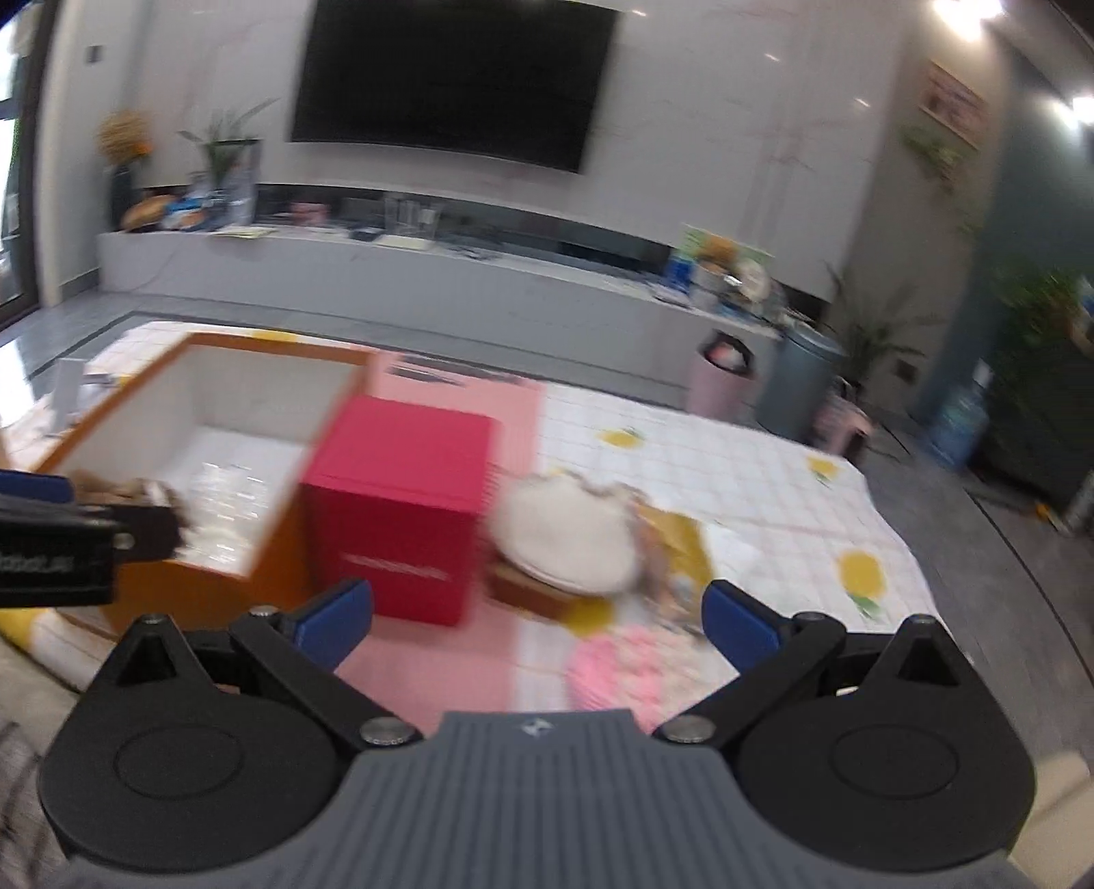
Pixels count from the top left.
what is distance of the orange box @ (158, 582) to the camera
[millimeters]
The depth is 219 mm.
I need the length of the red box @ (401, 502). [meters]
0.155 m.
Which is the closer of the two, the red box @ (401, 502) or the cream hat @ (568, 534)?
The red box is nearer.
